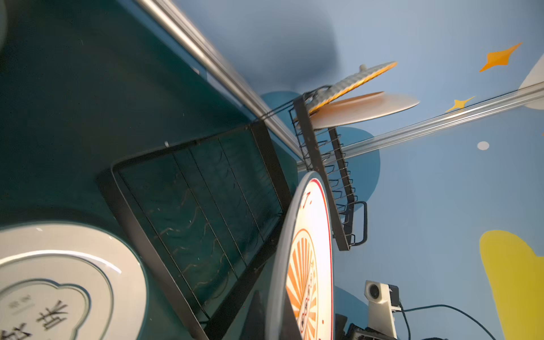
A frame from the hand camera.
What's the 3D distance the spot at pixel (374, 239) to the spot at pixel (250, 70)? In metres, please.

0.639

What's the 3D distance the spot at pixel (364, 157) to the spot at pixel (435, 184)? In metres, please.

0.235

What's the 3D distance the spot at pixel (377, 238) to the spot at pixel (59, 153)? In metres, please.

0.800

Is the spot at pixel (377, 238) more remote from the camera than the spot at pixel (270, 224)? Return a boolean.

true

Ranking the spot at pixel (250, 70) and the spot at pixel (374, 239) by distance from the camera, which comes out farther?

spot at pixel (374, 239)

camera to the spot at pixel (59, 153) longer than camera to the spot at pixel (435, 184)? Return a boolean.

false

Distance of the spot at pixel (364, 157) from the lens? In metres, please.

0.757

